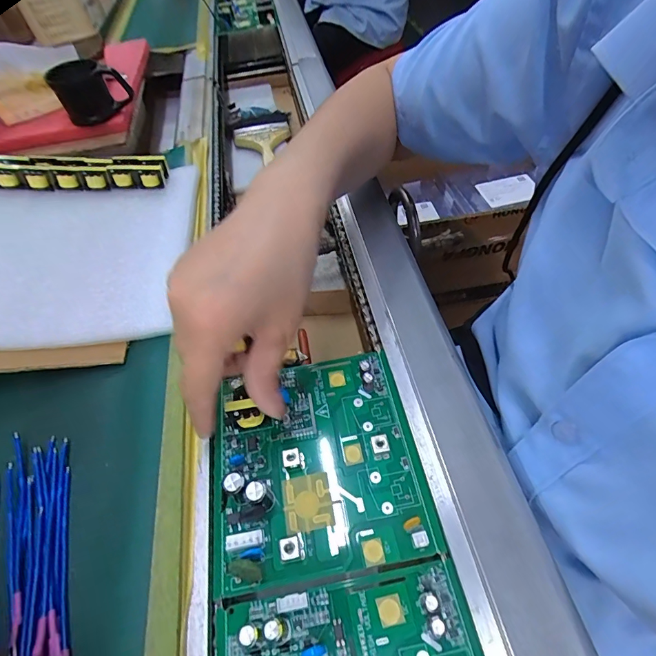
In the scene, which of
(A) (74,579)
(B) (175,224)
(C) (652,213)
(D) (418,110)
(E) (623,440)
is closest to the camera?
(C) (652,213)

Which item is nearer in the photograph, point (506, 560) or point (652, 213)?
point (652, 213)

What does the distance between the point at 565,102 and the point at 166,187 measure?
1.151ft

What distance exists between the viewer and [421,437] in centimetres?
24.0

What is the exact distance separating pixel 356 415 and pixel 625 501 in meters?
0.143

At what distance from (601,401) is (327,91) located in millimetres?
669

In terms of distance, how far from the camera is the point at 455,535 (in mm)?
207

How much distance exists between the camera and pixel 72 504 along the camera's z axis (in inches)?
9.18

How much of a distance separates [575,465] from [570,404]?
3.3 cm

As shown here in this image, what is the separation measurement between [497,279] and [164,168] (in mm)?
533

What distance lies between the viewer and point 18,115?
504 millimetres

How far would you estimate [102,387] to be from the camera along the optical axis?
0.919 ft

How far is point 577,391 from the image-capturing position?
7.75 inches

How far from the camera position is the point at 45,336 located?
282 millimetres

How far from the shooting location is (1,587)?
0.676 feet

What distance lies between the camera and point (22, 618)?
19.6 cm

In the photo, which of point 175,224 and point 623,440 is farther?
point 175,224

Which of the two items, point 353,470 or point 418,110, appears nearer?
point 353,470

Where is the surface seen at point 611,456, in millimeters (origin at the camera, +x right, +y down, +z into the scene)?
(136, 62, 191)

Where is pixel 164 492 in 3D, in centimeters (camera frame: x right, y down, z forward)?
(-9.3, 9.3, 22.6)

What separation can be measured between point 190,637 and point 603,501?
209 millimetres

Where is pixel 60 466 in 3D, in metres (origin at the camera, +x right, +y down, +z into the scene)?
(-0.166, 0.086, 0.247)

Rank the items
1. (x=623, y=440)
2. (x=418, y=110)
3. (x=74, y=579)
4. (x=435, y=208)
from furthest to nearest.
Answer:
(x=435, y=208) > (x=418, y=110) > (x=74, y=579) > (x=623, y=440)
